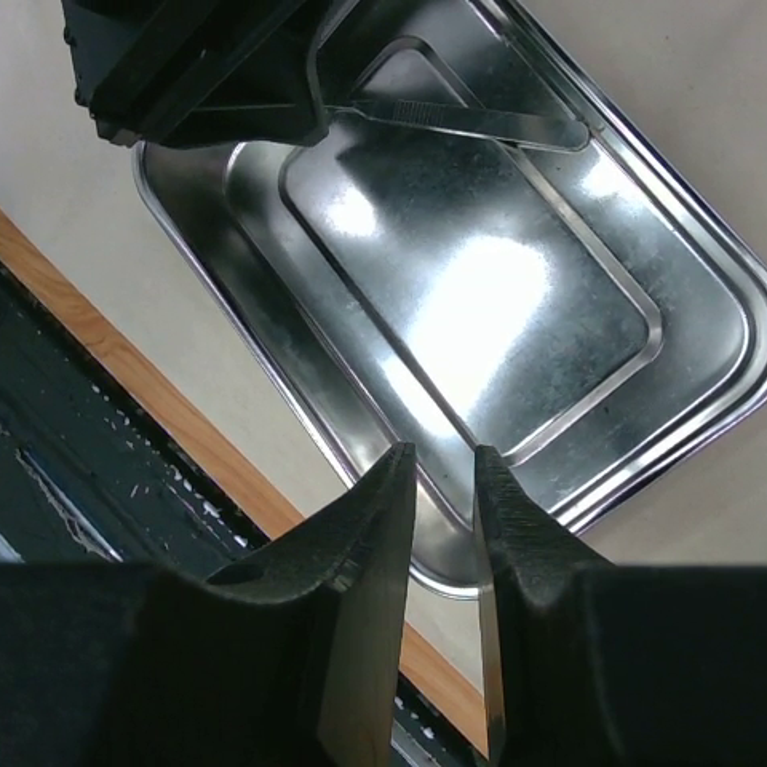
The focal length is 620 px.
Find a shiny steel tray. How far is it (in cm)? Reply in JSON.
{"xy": [448, 294], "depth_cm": 26.3}
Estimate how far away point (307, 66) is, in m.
0.21
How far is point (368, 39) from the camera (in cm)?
26.8
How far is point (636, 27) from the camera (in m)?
0.23
